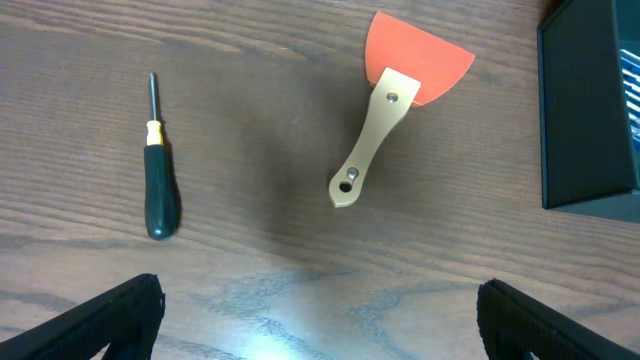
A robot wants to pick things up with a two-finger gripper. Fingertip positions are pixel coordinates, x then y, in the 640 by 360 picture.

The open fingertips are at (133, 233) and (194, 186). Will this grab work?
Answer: Yes

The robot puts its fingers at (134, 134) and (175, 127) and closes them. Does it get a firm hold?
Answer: No

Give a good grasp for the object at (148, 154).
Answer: [[137, 183], [186, 175]]

